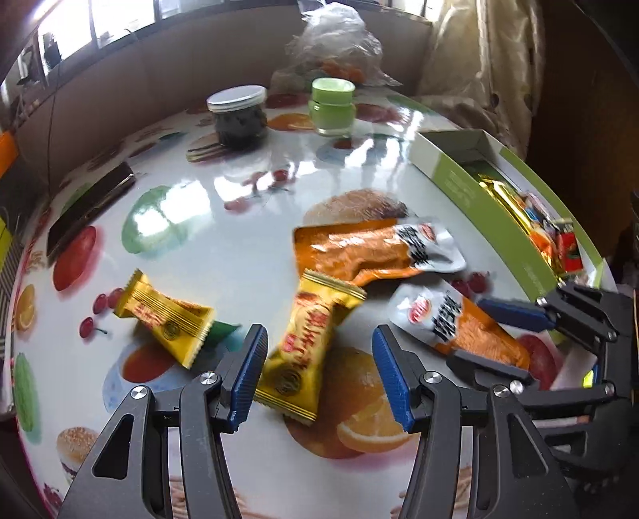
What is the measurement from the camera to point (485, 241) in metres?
0.18

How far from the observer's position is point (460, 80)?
0.47m

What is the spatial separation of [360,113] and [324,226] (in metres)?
0.25

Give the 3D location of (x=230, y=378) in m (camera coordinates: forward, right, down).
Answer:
(0.075, -0.030, 0.038)

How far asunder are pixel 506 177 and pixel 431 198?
0.16 meters

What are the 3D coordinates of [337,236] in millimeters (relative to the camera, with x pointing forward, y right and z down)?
(172, 14, -23)

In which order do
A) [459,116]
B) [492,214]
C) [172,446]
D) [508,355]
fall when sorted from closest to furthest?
[172,446] < [508,355] < [492,214] < [459,116]

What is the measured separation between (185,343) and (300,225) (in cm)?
11.7

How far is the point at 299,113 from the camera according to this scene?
30.5 centimetres

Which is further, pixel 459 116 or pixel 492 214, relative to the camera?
pixel 459 116

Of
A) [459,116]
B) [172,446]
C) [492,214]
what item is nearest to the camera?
[172,446]

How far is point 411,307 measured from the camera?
14.1 centimetres

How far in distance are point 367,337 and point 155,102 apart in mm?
541

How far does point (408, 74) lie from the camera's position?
514 mm

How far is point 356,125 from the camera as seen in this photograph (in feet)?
0.94

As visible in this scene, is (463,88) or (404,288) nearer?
(404,288)

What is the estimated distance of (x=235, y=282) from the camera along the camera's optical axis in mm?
157

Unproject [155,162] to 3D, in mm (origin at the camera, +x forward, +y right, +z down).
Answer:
(246, -211, -138)

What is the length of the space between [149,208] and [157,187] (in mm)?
34

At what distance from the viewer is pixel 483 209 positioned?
17.2cm

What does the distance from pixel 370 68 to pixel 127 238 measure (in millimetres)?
453

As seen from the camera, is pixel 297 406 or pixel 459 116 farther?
pixel 459 116

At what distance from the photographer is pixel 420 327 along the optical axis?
131 millimetres
